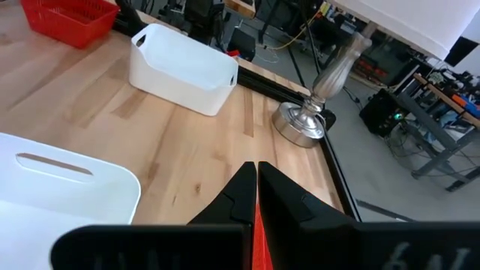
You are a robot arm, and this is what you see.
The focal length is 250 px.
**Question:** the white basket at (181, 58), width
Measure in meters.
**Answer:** I'd say 0.183 meters.

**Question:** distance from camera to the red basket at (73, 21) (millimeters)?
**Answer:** Around 425 millimeters.

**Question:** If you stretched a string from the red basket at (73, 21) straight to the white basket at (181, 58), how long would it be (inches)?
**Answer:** Roughly 7.8 inches.

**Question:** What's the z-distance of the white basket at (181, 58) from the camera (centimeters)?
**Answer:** Close to 53.2 centimeters.

